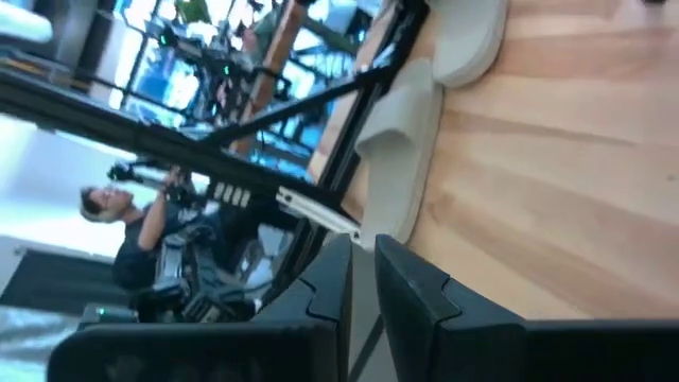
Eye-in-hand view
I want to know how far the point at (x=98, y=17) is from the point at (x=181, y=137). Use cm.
~329.2 centimetres
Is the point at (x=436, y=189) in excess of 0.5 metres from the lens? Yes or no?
No
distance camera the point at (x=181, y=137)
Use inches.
~17.2 inches
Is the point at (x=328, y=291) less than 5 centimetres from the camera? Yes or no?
No
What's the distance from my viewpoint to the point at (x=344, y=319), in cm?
~6.3 centimetres
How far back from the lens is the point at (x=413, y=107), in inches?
~16.1 inches
